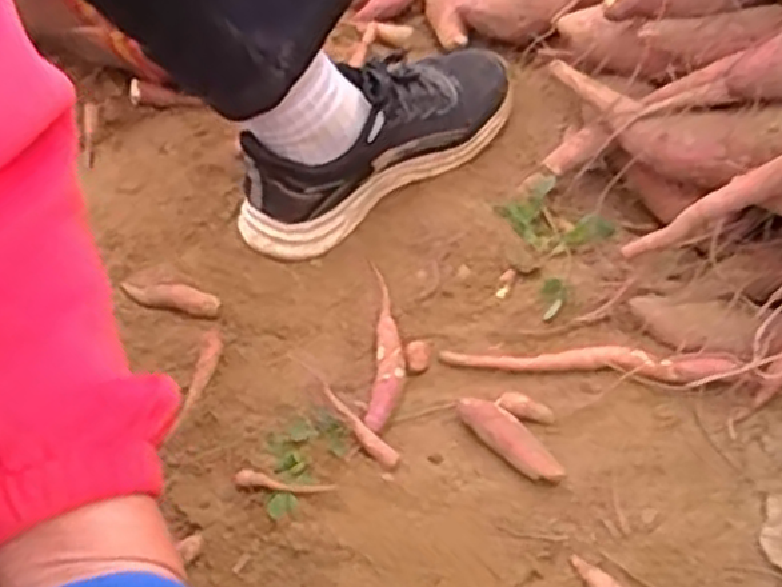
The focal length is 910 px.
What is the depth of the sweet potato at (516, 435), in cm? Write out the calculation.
Endpoints: (463, 397), (558, 483)
Real size ≈ 8.6 cm
Apparent size = √((558 − 463)² + (483 − 397)²) = 128 px
Depth = focal length × real size ÷ apparent size = 910 × 8.6 ÷ 128 = 61.1 cm
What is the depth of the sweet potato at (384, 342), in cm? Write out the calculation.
Endpoints: (380, 272), (368, 427)
Real size ≈ 11.3 cm
Apparent size = √((380 − 368)² + (427 − 272)²) = 155 px
Depth = focal length × real size ÷ apparent size = 910 × 11.3 ÷ 155 = 66.3 cm
